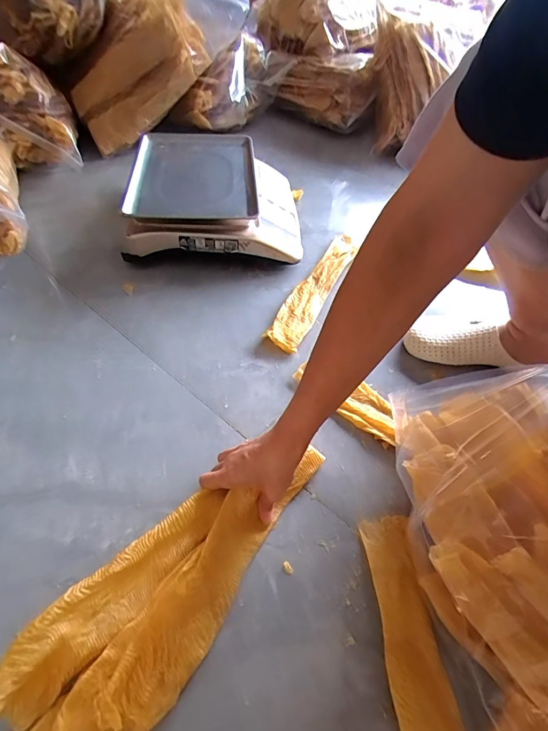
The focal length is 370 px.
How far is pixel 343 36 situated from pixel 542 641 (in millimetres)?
1410

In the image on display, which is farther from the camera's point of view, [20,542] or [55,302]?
[55,302]

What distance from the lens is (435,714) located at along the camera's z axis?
346 millimetres

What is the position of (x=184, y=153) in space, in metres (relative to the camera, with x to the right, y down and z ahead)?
(-0.193, -0.460, 0.812)

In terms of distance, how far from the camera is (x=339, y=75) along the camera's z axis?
1069 millimetres

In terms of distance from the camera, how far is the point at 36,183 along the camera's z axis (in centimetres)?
91.6

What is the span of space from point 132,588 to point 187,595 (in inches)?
2.18

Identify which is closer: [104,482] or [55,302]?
[104,482]

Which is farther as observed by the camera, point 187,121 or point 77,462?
point 187,121

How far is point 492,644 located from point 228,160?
881 mm

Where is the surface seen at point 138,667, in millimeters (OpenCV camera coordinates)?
(-120, 269, 333)

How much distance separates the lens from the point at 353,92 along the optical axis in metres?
1.020

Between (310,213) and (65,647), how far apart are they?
2.778 ft

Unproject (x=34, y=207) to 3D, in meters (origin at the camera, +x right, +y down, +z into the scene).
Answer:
(-0.524, -0.345, 0.819)

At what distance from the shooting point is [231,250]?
0.697 meters

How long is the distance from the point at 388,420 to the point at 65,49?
1.156m

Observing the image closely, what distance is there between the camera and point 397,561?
432mm

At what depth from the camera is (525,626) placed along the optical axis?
1.114 feet

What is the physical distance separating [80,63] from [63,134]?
338 millimetres

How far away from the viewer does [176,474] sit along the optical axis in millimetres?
492

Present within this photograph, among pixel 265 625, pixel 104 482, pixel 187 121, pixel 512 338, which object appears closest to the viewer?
pixel 265 625

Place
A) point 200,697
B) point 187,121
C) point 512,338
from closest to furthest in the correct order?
point 200,697 < point 512,338 < point 187,121

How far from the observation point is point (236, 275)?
725 millimetres
